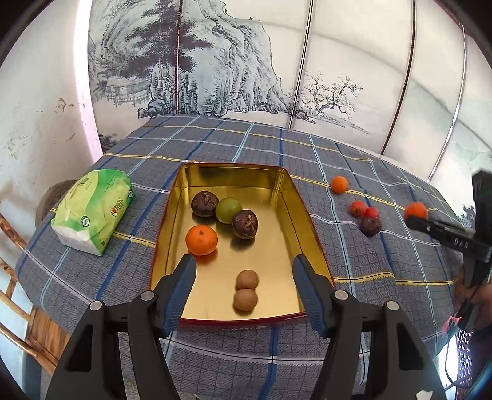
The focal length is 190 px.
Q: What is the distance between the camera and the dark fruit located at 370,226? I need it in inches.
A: 10.6 in
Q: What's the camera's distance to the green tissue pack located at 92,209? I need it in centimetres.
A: 19.5 cm
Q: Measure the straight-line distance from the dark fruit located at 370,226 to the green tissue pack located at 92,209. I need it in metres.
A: 0.427 m
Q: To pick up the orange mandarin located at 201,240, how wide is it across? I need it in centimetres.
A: 3.9 cm
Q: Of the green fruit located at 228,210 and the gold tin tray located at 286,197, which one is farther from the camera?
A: the gold tin tray
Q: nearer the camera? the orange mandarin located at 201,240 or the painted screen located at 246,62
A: the orange mandarin
